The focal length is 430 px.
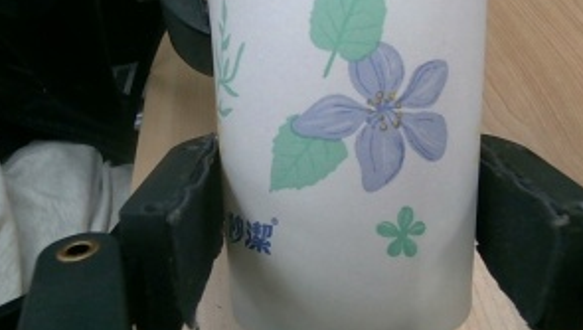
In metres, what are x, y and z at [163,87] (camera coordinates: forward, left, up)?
(0.360, 0.107, 0.065)

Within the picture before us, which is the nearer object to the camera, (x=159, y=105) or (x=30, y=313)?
(x=30, y=313)

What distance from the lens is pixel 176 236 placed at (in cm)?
6.9

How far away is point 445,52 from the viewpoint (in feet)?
0.230

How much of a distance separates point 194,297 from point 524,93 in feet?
0.849

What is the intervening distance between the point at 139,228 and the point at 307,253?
0.094 feet

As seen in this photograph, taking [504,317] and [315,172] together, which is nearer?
[315,172]

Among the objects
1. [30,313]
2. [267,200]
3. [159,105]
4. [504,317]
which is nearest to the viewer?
[30,313]

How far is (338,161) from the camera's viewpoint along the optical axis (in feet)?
0.237

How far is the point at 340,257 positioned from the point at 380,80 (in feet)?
0.103

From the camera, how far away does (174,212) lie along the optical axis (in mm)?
69

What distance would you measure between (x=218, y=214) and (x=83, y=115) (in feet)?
1.050

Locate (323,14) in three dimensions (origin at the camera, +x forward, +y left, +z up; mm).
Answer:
(67, -5, 24)

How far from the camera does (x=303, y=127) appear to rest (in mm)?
72

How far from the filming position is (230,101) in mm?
80

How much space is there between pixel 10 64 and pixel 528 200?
37.3 centimetres

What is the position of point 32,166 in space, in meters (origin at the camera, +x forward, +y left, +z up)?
(0.313, 0.185, -0.001)

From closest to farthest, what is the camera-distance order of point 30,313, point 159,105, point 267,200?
point 30,313 < point 267,200 < point 159,105

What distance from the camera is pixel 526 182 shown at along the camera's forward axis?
7.4cm

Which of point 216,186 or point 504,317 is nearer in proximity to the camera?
point 216,186

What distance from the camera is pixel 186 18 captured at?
0.137 meters

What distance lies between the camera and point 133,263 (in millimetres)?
69

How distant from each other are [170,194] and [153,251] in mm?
10
